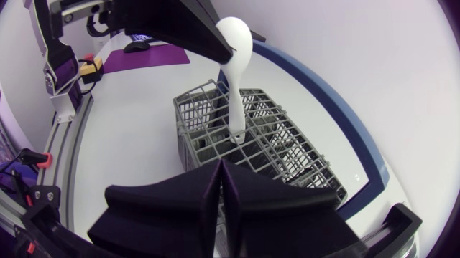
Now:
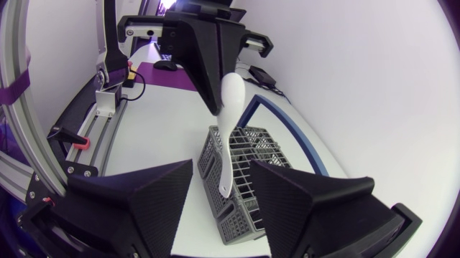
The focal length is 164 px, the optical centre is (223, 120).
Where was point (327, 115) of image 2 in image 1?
[331, 66]
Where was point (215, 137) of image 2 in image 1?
[181, 114]
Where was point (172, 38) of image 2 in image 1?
moved
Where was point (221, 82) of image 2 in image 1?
moved
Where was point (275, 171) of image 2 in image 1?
on the gripper
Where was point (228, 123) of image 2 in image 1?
moved
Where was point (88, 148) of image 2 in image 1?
[50, 165]
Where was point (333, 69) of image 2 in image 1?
[327, 15]
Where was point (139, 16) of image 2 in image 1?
moved
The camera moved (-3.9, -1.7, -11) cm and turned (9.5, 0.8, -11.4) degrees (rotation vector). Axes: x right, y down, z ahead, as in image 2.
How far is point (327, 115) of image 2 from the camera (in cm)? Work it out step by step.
In image 1: (331, 66)
Lens distortion: too large to triangulate
Estimated depth ≈ 73.1 cm
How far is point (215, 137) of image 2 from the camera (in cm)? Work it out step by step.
In image 1: (181, 114)
Lens distortion: small
Without the rotation = (181, 114) rotated by (-9.5, -0.8, 11.4) degrees = (178, 133)
Parallax in x = 178 − 215 = -37 px
Pixels from centre = 178 − 223 = -45 px
Depth = (focal length × move right − pixels from centre × move ahead) / parallax = (164 × (-3.9) − (-45) × (-11)) / (-37) = (-639.6 − 495) / (-37) = -1134.6 / (-37) = 30.7 cm
